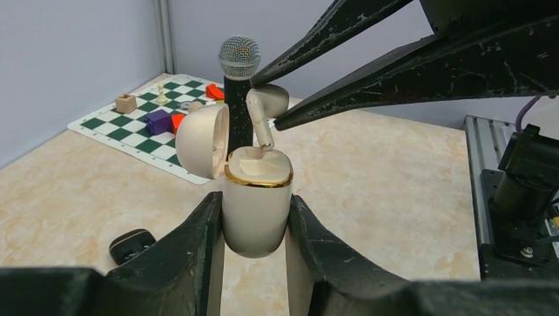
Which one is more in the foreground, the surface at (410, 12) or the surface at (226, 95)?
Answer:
the surface at (226, 95)
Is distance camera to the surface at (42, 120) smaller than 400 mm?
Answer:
nope
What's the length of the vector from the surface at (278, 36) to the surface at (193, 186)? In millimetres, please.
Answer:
445 mm
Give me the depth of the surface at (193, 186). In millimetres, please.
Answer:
569 mm
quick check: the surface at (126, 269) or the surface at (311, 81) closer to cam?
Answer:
the surface at (126, 269)
